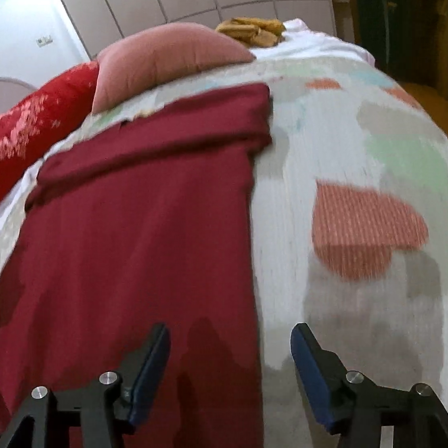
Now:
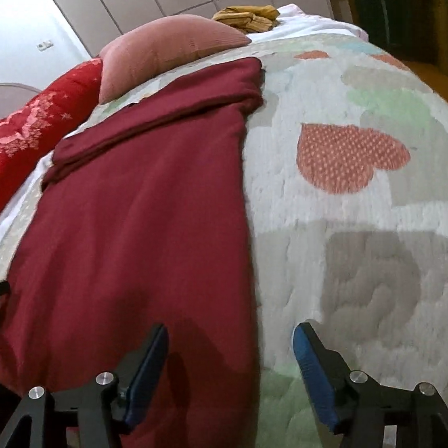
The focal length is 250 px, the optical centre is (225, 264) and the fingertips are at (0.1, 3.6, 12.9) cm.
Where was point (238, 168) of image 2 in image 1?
[246, 235]
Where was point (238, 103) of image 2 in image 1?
[244, 141]
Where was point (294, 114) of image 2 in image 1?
[307, 164]
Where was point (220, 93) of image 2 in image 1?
[224, 128]
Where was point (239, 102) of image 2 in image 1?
[245, 140]
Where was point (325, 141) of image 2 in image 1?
[342, 208]
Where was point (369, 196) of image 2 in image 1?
[386, 289]
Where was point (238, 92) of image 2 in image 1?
[245, 129]
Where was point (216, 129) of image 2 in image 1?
[220, 175]
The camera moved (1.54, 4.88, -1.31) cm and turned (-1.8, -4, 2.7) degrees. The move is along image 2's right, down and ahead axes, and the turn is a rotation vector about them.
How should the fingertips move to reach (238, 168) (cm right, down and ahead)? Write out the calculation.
Same point in image 1: (246, 235)
Lens distortion: too large to triangulate
Depth by eye ≈ 18.4 cm
Right of the camera ≈ 1.0 cm
Down from the camera ≈ -7.5 cm
Offset = (right, down, depth) - fingertips = (1.0, -7.5, 18.4) - (0.1, 3.6, 12.9) = (0.9, -11.1, 5.5) cm
Would the fingertips close on that exact spot? no
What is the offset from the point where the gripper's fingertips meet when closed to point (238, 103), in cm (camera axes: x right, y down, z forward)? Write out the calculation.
Same point in image 1: (244, 141)
Lens distortion: too large to triangulate
Depth by eye ≈ 23.0 cm
Right of the camera ≈ 1.3 cm
Down from the camera ≈ -17.6 cm
Offset = (right, down, depth) - fingertips = (1.3, -17.6, 23.0) - (0.1, 3.6, 12.9) = (1.2, -21.2, 10.1) cm
Would the fingertips close on that exact spot? no
